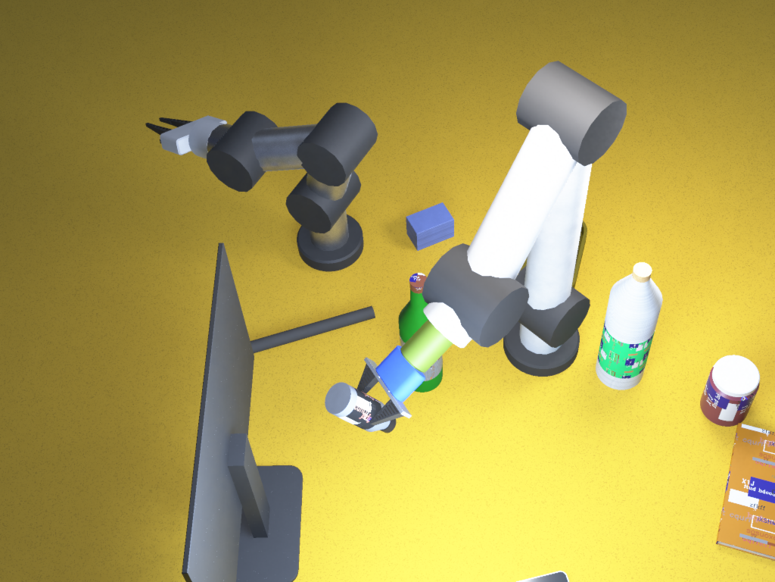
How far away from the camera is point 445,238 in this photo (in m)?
2.264

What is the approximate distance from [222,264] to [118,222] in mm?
727

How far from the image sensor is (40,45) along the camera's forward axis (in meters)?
2.676

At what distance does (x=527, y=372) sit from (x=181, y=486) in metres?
0.664

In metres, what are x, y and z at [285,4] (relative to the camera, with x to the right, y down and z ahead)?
(-0.250, -0.703, 2.722)

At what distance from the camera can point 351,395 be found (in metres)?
1.641

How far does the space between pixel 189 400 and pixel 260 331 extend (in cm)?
19.5

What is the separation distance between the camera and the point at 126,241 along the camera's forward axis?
7.570 ft

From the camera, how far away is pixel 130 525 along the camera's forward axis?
1934 millimetres

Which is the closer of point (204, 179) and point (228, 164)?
point (228, 164)

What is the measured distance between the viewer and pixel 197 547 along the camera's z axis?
1458 millimetres

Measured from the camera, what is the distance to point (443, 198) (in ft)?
7.656

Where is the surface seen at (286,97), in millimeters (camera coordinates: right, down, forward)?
(-231, -442, 2533)

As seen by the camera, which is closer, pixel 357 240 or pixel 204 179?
pixel 357 240

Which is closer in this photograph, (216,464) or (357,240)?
(216,464)

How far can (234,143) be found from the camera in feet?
6.580

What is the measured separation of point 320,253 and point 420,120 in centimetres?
44.6

